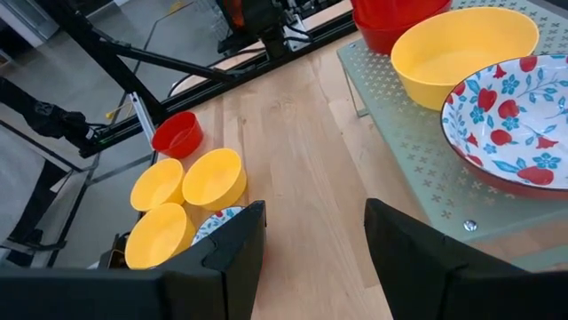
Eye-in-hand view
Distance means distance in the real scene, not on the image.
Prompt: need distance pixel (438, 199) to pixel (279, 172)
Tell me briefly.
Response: 0.309 m or so.

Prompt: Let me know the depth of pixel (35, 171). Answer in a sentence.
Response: It's 2.189 m away.

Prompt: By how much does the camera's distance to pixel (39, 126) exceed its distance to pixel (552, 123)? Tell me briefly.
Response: About 0.507 m.

